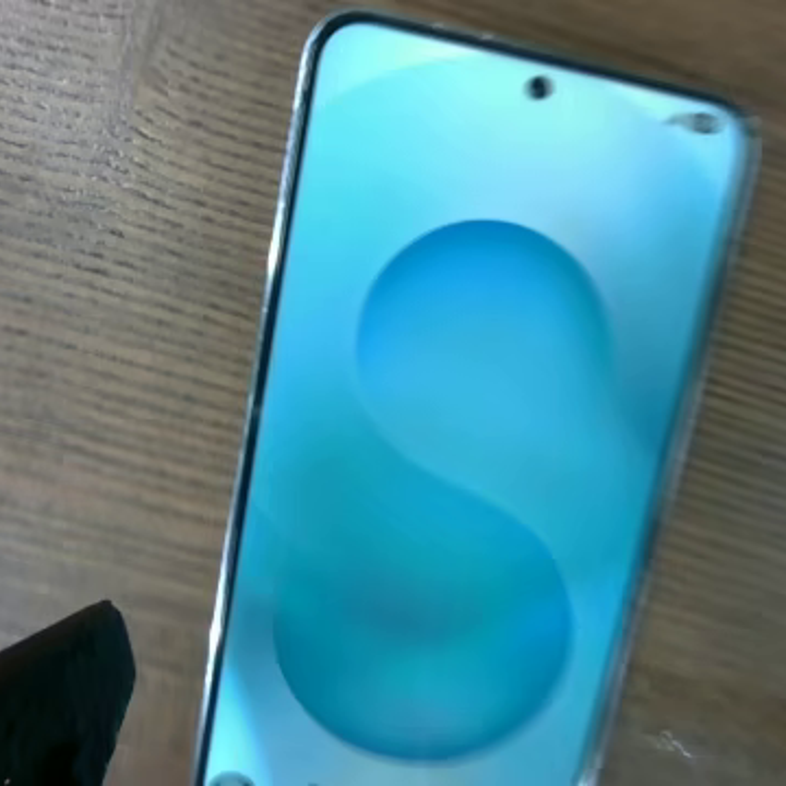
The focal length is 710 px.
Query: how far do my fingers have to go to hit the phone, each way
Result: Right 6 mm / up 53 mm / forward 44 mm
